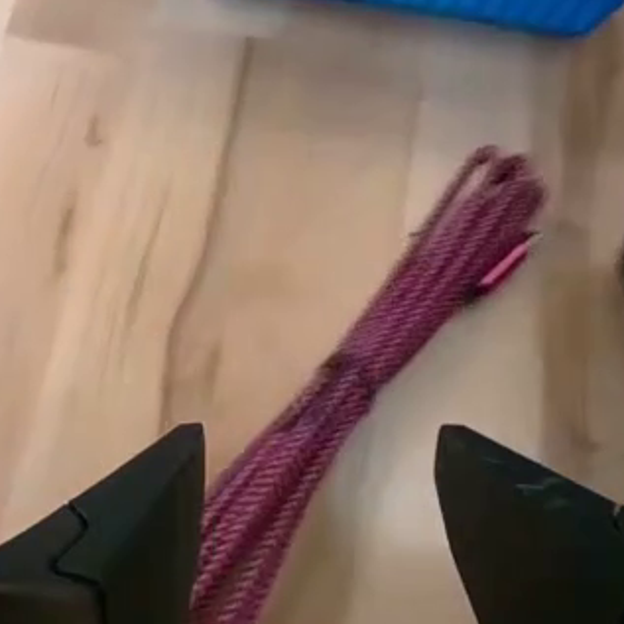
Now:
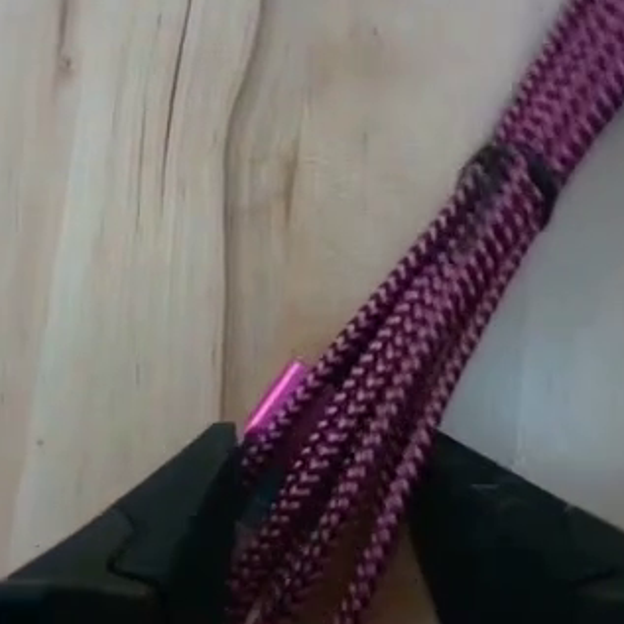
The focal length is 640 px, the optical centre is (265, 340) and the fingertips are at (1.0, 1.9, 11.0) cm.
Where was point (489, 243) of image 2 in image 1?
[327, 419]
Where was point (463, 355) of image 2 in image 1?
[298, 497]
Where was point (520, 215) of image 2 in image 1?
[351, 403]
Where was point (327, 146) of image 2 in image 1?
[242, 343]
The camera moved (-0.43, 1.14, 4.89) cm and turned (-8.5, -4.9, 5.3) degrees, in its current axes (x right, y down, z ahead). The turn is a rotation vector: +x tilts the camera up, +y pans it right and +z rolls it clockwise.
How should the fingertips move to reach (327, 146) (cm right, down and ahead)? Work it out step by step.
In image 1: (242, 343)
Lens distortion: small
With the camera's turn undone = (242, 343) rotated by (8.5, 4.9, -5.3) degrees = (293, 247)
Parallax in y = 247 − 146 = 101 px
Pixels from centre = 247 − 340 = -93 px
Depth = (focal length × move down − pixels from centre × move ahead) ÷ parallax = (640 × 1.14 − (-93) × 4.89) ÷ 101 = (729.6 − (-454.77)) ÷ 101 = 1184.37 ÷ 101 = 11.7 cm
Right of the camera = (x − centre x) × depth ÷ focal length = (327 − 265) × 11.7 ÷ 640 = 1.1 cm
Down from the camera = (y − centre y) × depth ÷ focal length = (146 − 340) × 11.7 ÷ 640 = -3.5 cm
From the fingertips = (right, down, depth) − fingertips = (1.1, -3.5, 11.7) − (1.0, 1.9, 11.0) = (0.1, -5.4, 0.7) cm
Between the fingers? no
